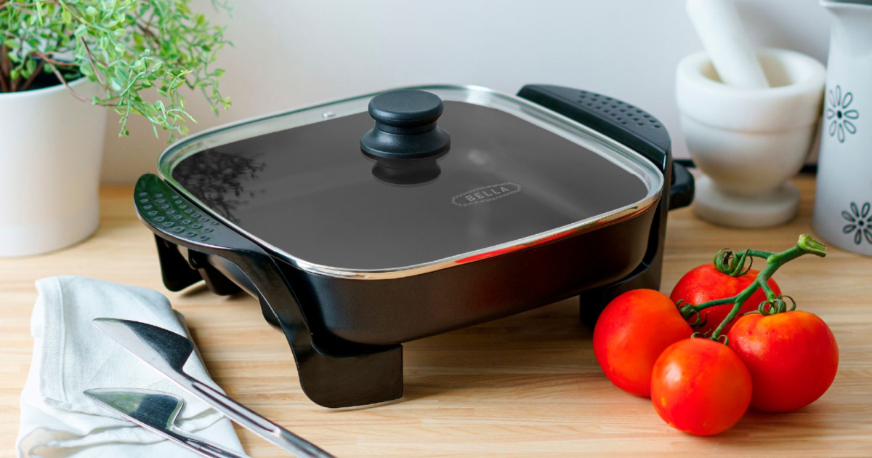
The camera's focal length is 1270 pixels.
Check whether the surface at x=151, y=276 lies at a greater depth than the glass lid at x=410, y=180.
yes

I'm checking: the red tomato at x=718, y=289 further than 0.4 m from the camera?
yes

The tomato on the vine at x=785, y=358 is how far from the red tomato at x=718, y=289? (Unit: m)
I'd say 0.081 m.

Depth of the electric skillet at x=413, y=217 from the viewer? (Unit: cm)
Maybe 87.3 cm.

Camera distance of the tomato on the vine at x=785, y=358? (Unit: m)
The depth is 0.831 m.

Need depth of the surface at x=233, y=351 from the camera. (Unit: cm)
It's 95.4 cm away.

